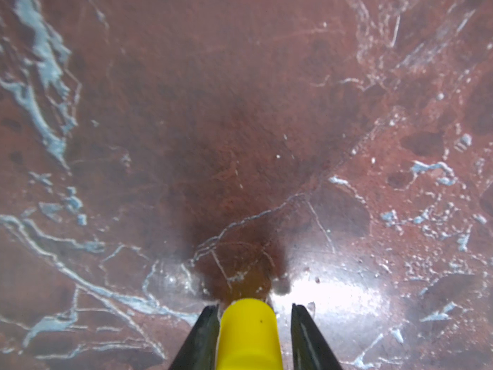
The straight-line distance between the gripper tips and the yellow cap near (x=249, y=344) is 0.4 inches.
